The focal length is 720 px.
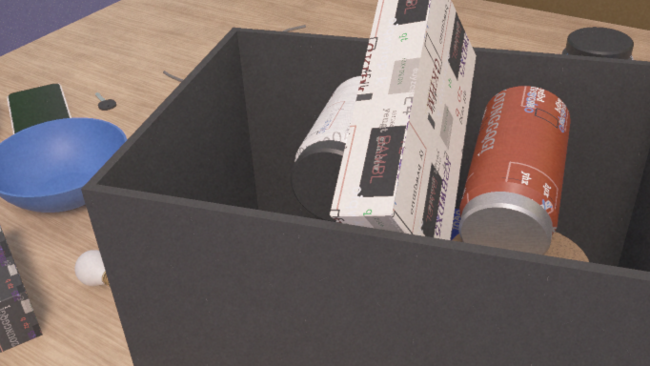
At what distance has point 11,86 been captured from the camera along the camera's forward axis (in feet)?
3.50

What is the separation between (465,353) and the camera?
1.473 feet

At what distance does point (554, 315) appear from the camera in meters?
0.41

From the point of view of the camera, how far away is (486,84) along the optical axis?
617 millimetres

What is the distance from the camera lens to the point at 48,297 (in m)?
0.70

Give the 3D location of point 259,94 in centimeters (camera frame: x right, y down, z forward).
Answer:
(-6.3, -8.5, 69.1)

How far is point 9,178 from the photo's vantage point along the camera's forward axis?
0.83 metres

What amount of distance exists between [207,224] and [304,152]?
0.09 m

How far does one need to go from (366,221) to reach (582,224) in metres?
0.33

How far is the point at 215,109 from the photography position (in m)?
0.64

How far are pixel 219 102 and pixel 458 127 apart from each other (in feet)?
0.76

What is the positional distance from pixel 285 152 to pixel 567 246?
0.984ft

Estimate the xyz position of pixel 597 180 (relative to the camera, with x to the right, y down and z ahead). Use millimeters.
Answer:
(241, -2, 641)

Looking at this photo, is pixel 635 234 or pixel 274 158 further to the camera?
pixel 274 158

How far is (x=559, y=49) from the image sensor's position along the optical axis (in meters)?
1.08

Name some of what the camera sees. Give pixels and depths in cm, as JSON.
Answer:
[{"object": "bulb", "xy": [91, 269], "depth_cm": 68.5}, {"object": "bowl", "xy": [50, 162], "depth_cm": 86.8}]
